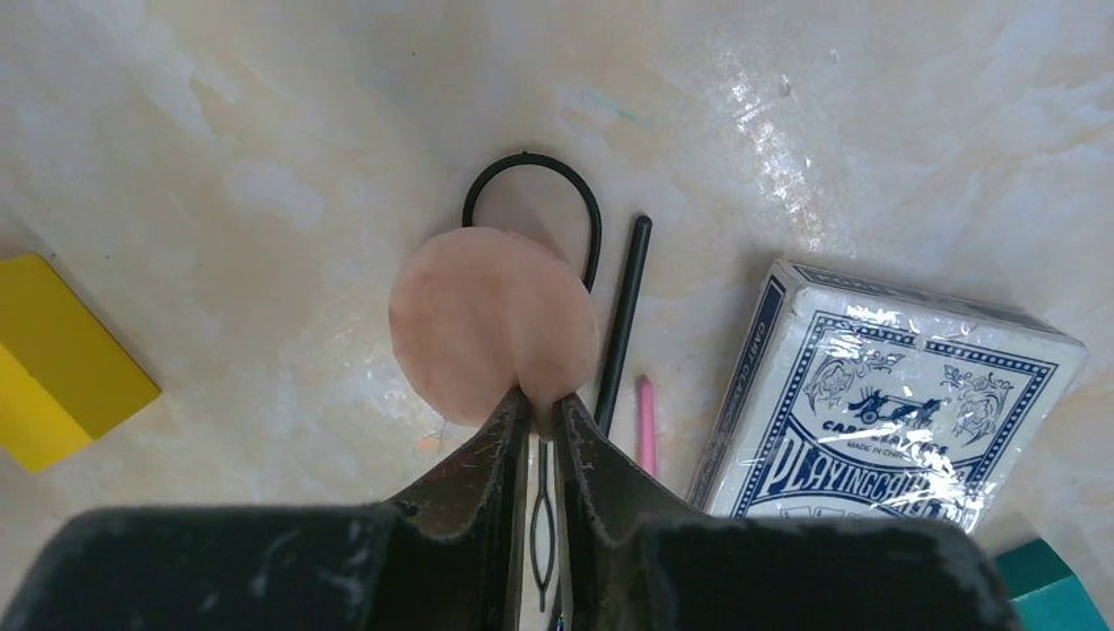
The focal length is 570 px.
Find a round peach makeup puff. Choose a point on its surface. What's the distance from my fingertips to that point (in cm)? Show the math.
Where the fingertips would meet: at (542, 397), depth: about 14.9 cm
Round peach makeup puff: at (493, 322), depth: about 13.8 cm
Forward = object depth - fingertip depth = 13.8 - 14.9 = -1.1 cm
Right of the fingertips: about -1.2 cm
Down from the fingertips: about -2.0 cm
Distance = sqrt(forward^2 + right^2 + down^2) = sqrt((-1.1)^2 + (-1.2)^2 + (-2.0)^2) = 2.6 cm
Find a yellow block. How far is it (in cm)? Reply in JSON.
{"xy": [59, 362], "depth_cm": 14.6}
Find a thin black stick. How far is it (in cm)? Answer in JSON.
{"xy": [624, 316], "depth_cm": 14.5}
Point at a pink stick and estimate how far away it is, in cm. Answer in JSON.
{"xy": [645, 421], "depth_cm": 15.7}
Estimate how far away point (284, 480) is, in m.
0.177
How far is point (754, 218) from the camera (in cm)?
13.6
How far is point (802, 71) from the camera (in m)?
0.123
